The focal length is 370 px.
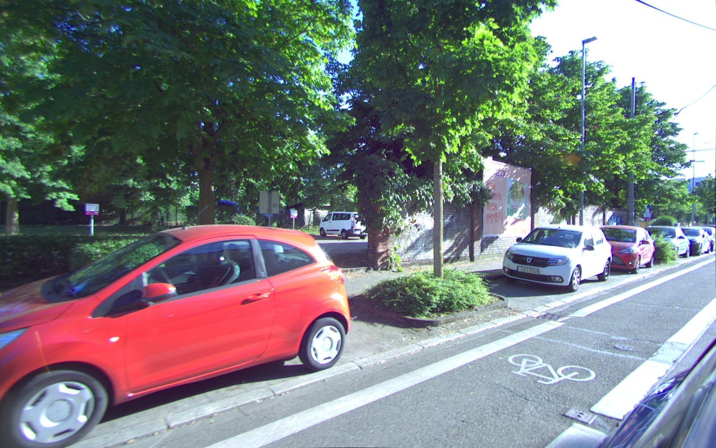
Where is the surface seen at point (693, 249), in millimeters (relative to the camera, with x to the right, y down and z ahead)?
(16922, 1416, 18398)

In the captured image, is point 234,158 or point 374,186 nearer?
point 234,158

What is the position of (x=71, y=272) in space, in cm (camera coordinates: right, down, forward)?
(-249, 45, 328)

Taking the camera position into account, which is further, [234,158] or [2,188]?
[2,188]

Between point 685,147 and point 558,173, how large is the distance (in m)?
15.9

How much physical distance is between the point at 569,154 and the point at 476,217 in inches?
235

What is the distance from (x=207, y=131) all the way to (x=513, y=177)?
11.3 meters

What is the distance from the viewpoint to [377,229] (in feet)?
32.1

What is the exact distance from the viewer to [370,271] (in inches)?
366

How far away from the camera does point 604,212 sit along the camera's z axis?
21.0 meters

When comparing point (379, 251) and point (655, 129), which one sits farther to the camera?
point (655, 129)

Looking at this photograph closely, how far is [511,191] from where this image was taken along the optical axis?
14.3 m

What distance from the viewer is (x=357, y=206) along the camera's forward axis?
10059 millimetres

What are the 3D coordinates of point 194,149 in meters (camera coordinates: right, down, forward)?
(-3.36, -1.44, 7.86)

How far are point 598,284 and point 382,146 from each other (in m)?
6.94

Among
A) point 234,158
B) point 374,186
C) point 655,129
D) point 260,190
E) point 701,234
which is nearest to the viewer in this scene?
point 234,158

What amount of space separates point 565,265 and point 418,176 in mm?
4238

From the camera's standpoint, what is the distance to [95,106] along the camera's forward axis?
17.4 feet

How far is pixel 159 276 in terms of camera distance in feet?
13.8

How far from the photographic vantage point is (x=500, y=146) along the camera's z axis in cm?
1818

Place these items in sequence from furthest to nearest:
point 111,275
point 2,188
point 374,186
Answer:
point 2,188
point 374,186
point 111,275

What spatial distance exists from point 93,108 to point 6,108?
358 centimetres

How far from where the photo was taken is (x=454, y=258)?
11991 mm
